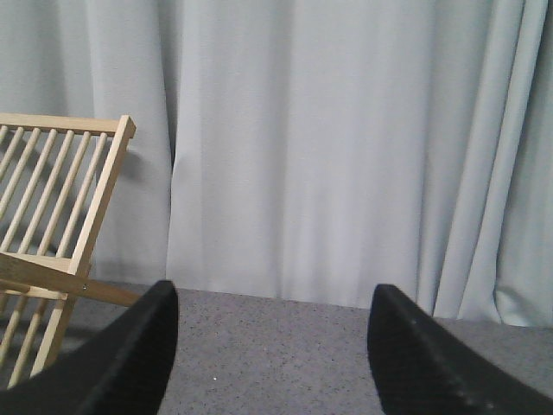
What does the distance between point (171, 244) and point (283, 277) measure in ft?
0.593

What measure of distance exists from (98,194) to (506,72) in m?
0.485

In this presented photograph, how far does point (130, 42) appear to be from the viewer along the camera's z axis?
0.548 m

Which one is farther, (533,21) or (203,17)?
(203,17)

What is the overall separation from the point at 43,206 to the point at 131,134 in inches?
5.43

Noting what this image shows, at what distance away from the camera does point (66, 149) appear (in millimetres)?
548

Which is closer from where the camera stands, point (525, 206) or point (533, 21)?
point (533, 21)

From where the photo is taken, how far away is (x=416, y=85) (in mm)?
523

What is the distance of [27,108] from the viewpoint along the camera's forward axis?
601 millimetres

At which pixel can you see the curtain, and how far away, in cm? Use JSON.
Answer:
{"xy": [328, 146], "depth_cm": 59.6}

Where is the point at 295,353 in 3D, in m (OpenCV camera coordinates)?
(0.025, 0.211, 0.554)

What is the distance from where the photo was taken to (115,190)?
2.013 ft

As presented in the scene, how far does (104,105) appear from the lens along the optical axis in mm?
574

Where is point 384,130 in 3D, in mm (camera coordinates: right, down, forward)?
(137, -76, 541)

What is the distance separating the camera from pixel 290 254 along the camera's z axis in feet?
2.155

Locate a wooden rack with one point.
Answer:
(52, 233)

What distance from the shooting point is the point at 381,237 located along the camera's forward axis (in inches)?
23.57

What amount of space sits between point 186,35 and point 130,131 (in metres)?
0.142

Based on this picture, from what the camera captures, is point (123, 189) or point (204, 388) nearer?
point (204, 388)
